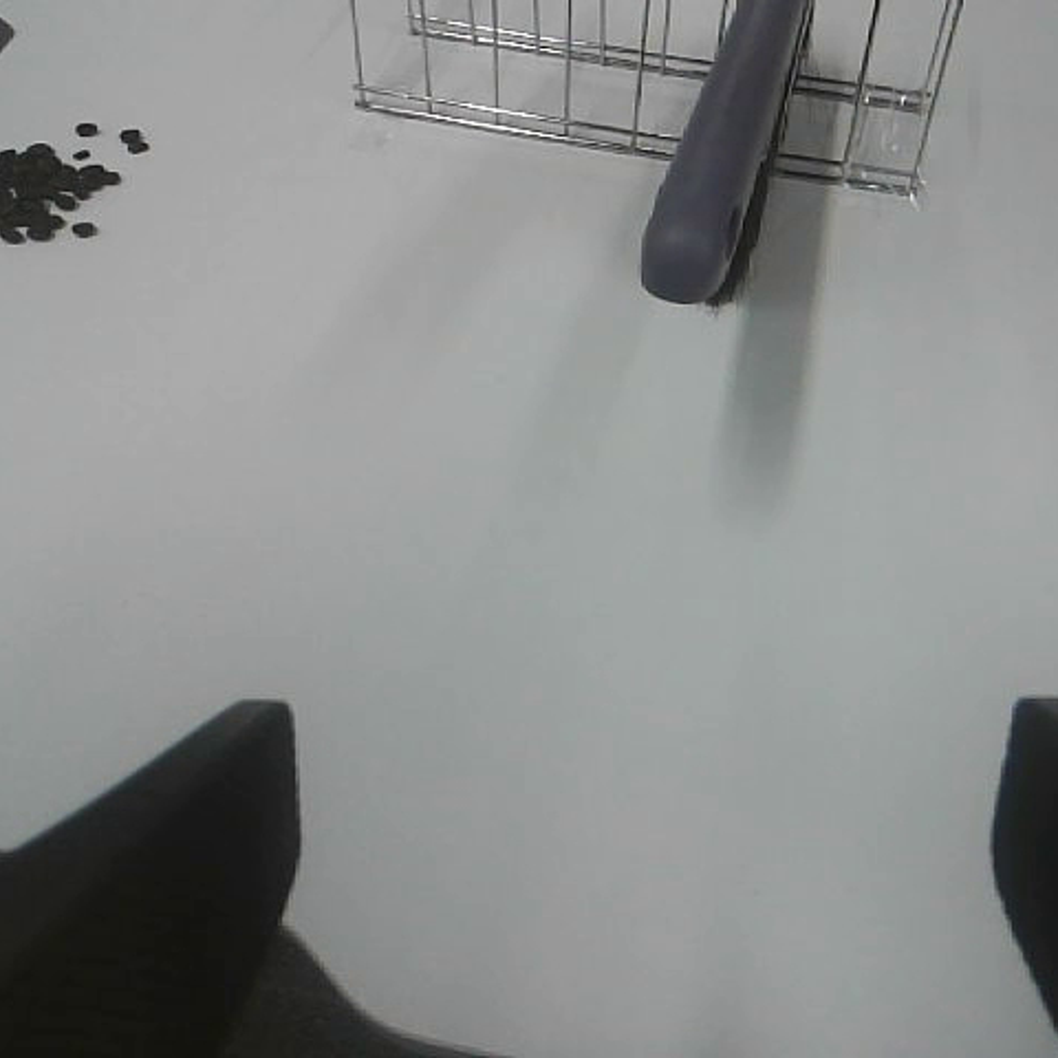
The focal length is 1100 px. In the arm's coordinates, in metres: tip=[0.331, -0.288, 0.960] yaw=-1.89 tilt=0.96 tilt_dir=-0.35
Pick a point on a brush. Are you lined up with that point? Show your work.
Brush: at (715, 155)
Going straight down, the gripper lands: below the picture
Offset right in the picture ~ 0.032 m
Offset up in the picture ~ 0.254 m
Picture right, in the arm's axes = (cos(yaw), sin(yaw)) = (cos(-1.89), sin(-1.89)) = (-0.314, -0.949)
Picture up, in the arm's axes = (-sin(yaw), cos(yaw)) = (0.949, -0.314)
Move = offset right * picture right + offset up * picture up = 0.032 * (-0.314, -0.949) + 0.254 * (0.949, -0.314) = (0.231, -0.110) m
Goal = tip + move = (0.331, -0.288) + (0.231, -0.110) = (0.562, -0.398) m
Distance to move = sqrt(0.231**2 + (-0.110)**2) = 0.256 m
Lined up (within 0.02 m)? 0.256 >= 0.02, so no
